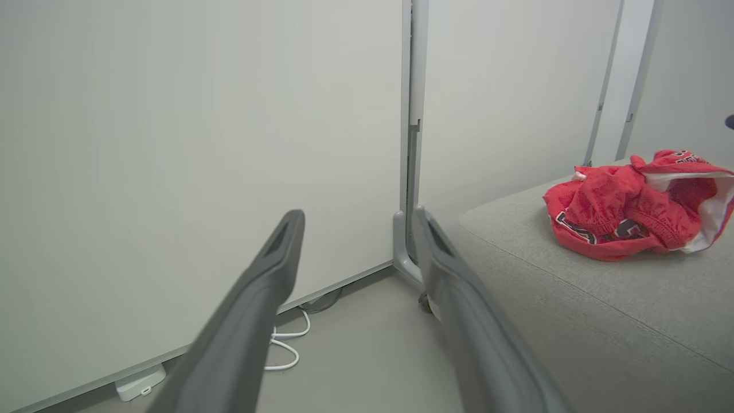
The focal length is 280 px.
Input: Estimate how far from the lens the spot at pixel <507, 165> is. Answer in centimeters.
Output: Somewhere near 104.6 cm.
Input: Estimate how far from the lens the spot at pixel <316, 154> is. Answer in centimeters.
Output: Somewhere near 64.9 cm.
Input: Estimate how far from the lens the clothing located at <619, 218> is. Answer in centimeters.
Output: Somewhere near 38.0 cm.
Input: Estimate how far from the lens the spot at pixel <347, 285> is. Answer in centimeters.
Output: Somewhere near 90.9 cm.
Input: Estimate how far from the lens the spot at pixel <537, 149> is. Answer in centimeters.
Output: Somewhere near 110.6 cm.
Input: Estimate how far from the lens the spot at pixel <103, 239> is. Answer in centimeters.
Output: Somewhere near 48.3 cm.
